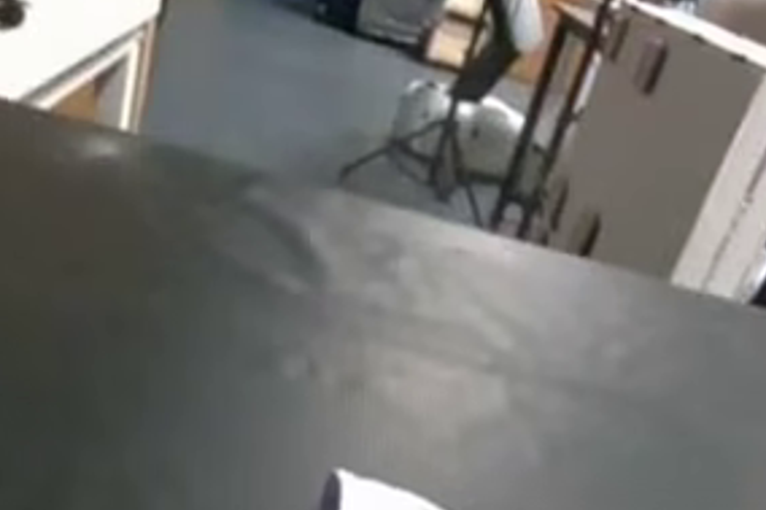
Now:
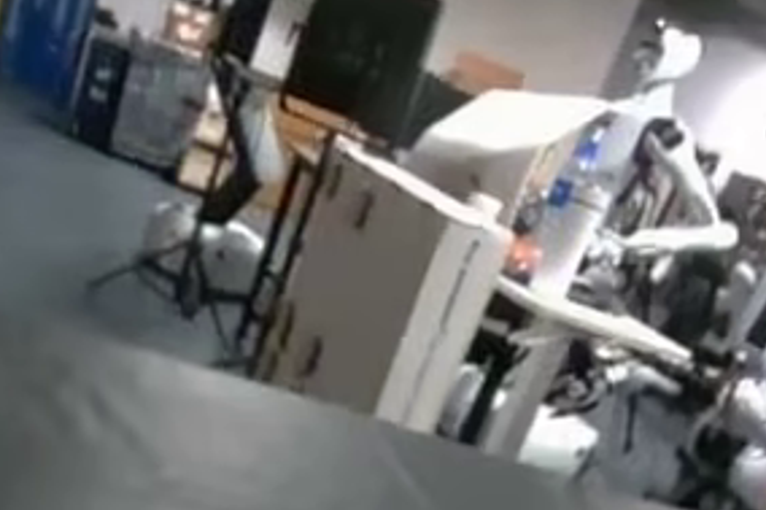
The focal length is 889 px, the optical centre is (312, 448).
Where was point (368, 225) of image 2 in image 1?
[658, 86]
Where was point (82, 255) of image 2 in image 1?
[337, 139]
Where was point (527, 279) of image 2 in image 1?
out of view
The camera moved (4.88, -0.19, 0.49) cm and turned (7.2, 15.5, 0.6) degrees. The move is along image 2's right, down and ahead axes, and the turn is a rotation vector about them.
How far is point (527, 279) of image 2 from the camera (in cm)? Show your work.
In image 1: out of view, so can't triangulate
Depth: about 151.4 cm
